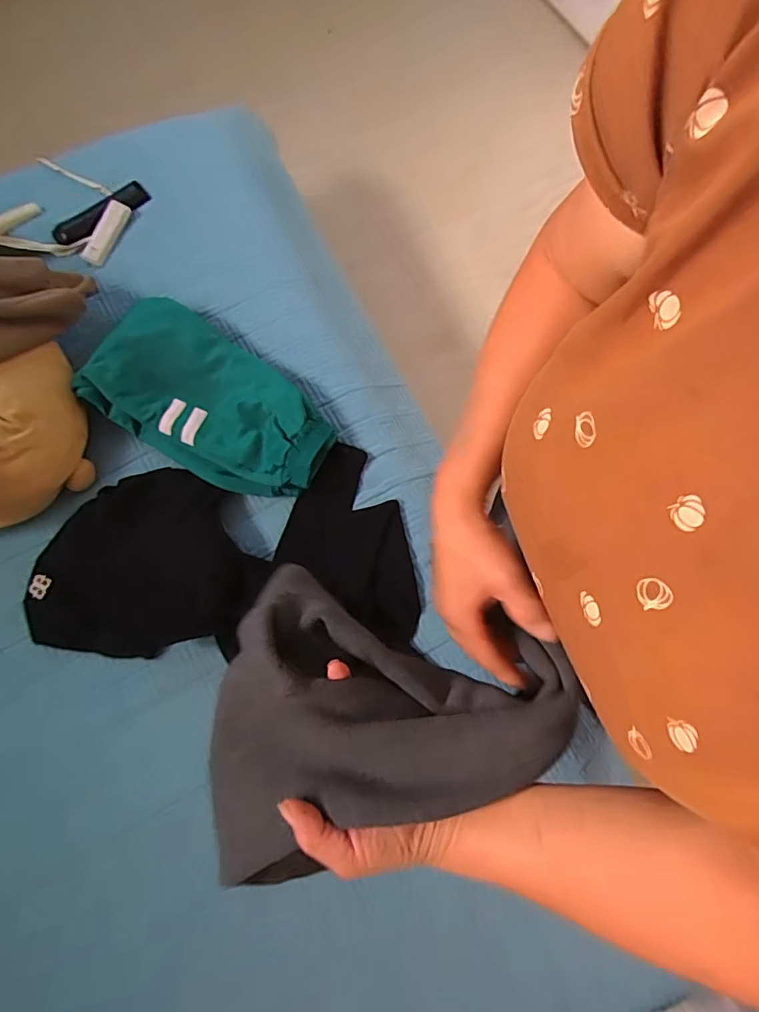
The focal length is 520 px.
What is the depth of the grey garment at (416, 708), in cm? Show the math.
Endpoints: (211, 728), (576, 725)
Physical size ≈ 29.9 cm
Size in the image = √((576 - 211)² + (728 - 725)²) = 365 px
Depth = focal length × physical size / size in the image = 520 × 29.9 / 365 = 42.6 cm
